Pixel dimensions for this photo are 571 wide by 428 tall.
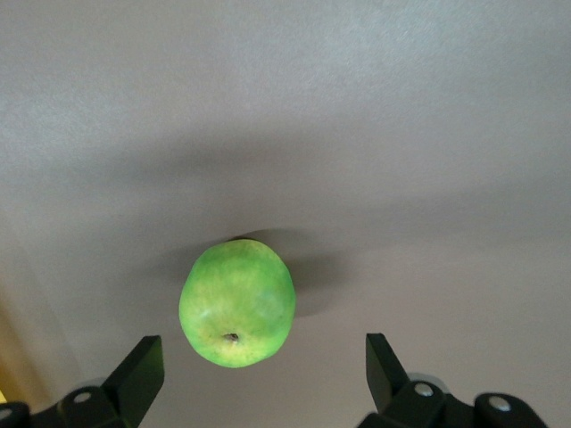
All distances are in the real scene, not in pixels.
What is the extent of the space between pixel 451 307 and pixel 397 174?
0.393 feet

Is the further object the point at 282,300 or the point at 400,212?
the point at 400,212

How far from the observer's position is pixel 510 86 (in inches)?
8.67

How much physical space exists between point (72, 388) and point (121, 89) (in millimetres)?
272

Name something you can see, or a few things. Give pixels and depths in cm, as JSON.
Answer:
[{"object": "apple", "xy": [236, 304], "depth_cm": 20.3}]

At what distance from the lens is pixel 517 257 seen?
0.846 feet

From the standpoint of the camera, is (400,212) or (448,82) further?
(400,212)

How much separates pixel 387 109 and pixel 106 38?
18.7 centimetres

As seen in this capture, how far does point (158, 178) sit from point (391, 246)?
0.178 m

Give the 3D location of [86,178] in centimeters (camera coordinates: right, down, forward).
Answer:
(-14.7, -2.7, 25.0)

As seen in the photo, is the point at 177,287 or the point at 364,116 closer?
the point at 364,116

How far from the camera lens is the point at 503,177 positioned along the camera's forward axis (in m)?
0.239

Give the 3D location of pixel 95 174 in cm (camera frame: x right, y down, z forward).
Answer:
(-13.9, -3.0, 24.8)

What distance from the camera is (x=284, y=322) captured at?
215 millimetres

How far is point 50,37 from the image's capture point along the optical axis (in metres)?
0.220

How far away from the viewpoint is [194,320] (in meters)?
0.208

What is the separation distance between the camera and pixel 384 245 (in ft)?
0.848

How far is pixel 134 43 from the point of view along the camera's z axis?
0.220 metres
